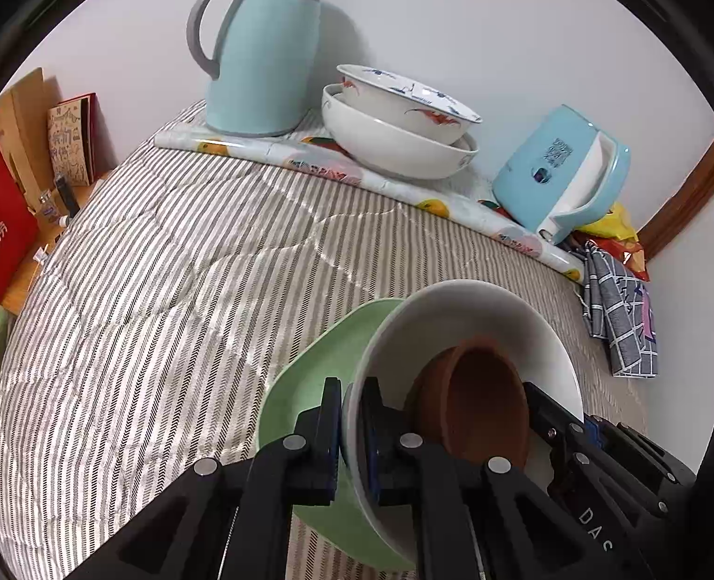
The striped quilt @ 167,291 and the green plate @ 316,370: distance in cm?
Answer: 12.6
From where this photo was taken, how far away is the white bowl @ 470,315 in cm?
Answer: 13.0
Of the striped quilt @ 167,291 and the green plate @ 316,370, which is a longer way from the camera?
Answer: striped quilt
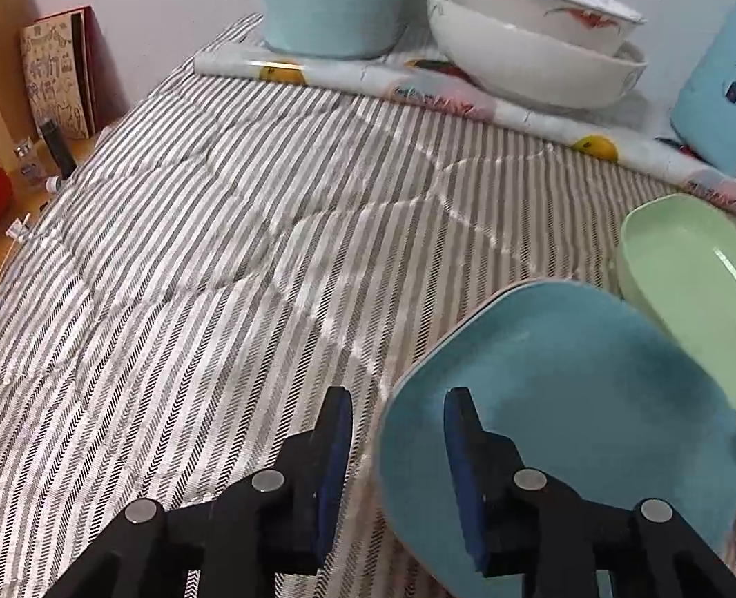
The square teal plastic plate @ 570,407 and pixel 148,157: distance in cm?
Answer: 28.8
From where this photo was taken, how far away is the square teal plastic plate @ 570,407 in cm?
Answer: 16.3
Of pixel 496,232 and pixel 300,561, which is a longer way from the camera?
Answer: pixel 496,232
